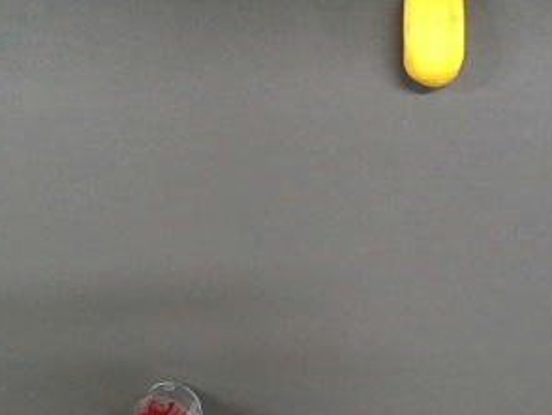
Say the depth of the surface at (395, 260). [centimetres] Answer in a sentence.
In this image, the depth of the surface at (395, 260) is roughly 58.9 centimeters.

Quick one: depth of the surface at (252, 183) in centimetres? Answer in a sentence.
The range from the camera to the surface at (252, 183) is 58.9 centimeters.

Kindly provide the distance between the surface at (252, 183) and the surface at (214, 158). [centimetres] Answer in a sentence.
The straight-line distance between the surface at (252, 183) and the surface at (214, 158) is 3.5 centimeters.

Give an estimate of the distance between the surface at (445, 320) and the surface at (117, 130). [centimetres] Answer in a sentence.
The actual distance between the surface at (445, 320) and the surface at (117, 130) is close to 30.1 centimeters.

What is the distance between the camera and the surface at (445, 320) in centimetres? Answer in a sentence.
The image puts the surface at (445, 320) at a depth of 59.4 centimeters.

